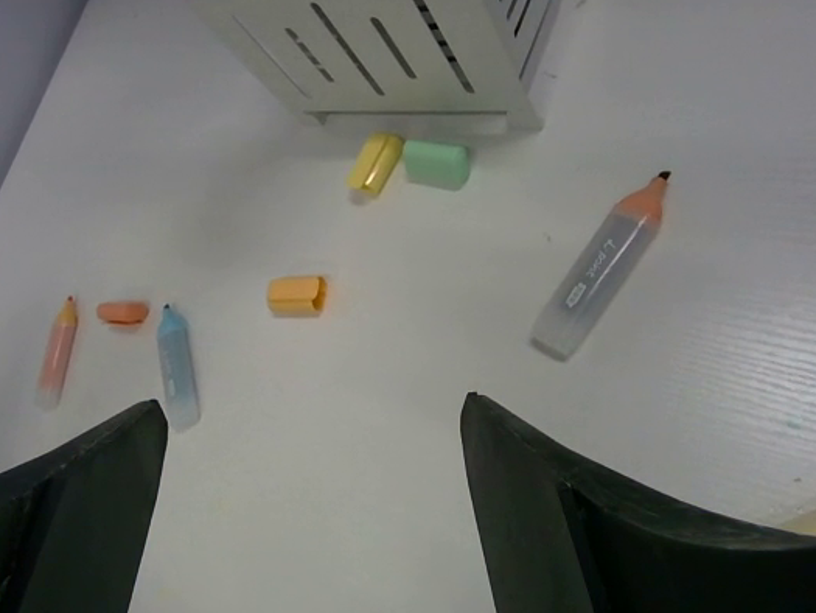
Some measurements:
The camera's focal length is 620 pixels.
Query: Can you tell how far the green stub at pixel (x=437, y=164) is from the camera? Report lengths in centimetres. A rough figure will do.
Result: That's 37 cm.
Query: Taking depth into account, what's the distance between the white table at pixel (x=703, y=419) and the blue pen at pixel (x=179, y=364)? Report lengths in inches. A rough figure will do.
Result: Estimated: 13 in.
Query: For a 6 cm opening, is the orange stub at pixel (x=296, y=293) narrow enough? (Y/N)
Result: Y
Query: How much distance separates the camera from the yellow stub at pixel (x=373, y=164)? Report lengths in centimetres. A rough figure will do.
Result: Close to 40 cm.
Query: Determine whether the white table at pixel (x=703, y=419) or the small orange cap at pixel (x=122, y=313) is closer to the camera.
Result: It's the white table.
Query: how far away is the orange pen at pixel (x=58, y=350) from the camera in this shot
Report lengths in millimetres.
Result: It's 537 mm away.
